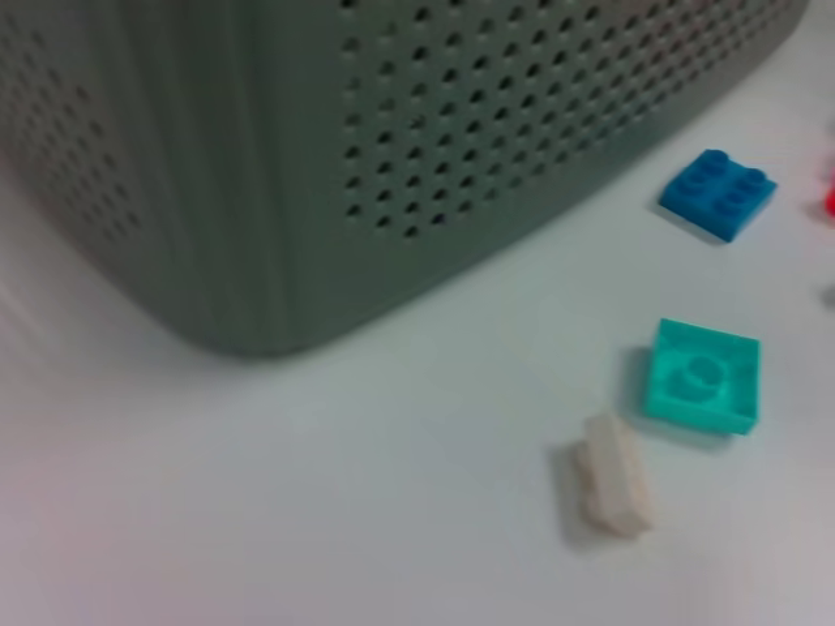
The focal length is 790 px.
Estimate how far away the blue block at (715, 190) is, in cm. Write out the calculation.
Real span ≈ 3.1 cm
Opposite edges: (682, 172), (756, 213)
Apparent span = √((756 - 682)² + (213 - 172)²) = 85 px
Distance from the camera = focal length · real span / apparent span = 790 · 3.1 / 85 = 28.8 cm
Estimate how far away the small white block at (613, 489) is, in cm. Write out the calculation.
Real span ≈ 3.4 cm
Opposite edges: (595, 416), (624, 535)
Apparent span = √((624 - 595)² + (535 - 416)²) = 122 px
Distance from the camera = focal length · real span / apparent span = 790 · 3.4 / 122 = 22.0 cm
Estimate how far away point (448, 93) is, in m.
0.21
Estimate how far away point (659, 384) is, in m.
0.25
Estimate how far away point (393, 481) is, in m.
0.23
